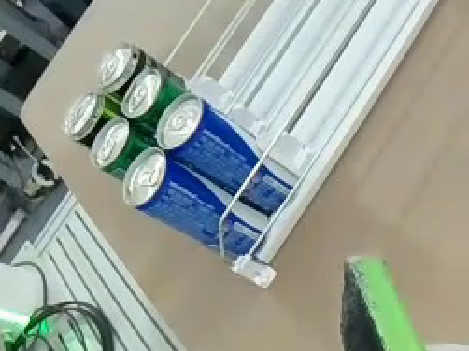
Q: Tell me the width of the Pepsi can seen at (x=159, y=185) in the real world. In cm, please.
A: 4.7 cm wide.
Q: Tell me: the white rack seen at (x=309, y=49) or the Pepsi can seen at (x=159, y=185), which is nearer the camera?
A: Should be the Pepsi can.
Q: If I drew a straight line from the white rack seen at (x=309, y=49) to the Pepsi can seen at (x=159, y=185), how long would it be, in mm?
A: It's about 251 mm.
